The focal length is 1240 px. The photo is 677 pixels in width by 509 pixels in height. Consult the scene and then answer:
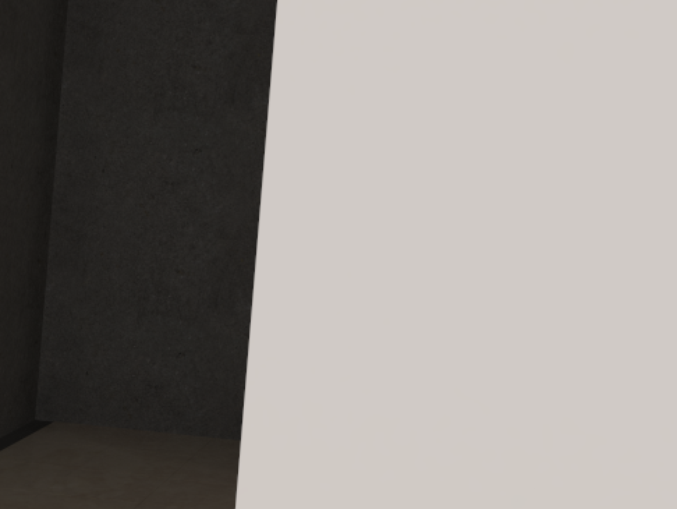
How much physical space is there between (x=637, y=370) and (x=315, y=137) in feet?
2.26

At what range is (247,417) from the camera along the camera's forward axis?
2.21 metres

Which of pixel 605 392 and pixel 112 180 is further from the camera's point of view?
pixel 112 180

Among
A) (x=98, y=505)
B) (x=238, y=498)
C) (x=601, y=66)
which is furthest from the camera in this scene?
(x=98, y=505)

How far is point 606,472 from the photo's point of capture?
84.0 inches

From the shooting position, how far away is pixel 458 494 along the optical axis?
2171 millimetres

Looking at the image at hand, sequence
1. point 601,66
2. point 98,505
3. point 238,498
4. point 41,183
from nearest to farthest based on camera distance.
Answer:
point 601,66 → point 238,498 → point 98,505 → point 41,183

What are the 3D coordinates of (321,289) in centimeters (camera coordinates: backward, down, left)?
(-218, 6, 3)

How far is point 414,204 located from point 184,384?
4.16 metres

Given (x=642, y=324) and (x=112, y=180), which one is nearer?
(x=642, y=324)

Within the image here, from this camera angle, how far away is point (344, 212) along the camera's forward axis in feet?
7.11

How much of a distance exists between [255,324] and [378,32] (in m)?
0.55

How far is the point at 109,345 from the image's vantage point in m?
6.19

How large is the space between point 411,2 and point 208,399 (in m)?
4.24

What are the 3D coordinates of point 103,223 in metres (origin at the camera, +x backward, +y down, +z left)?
(-6.15, -0.15, 1.15)

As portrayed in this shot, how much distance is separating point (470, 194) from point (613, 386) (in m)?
0.41

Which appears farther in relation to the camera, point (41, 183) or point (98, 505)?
point (41, 183)

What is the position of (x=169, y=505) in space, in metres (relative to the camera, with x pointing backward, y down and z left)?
(-4.96, 0.98, 0.66)

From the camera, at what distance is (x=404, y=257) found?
2.16 m

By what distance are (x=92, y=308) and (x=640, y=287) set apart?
444cm

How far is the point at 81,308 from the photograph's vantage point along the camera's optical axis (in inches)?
244

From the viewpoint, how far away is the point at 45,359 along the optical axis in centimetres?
624

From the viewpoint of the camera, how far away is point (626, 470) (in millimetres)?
2128
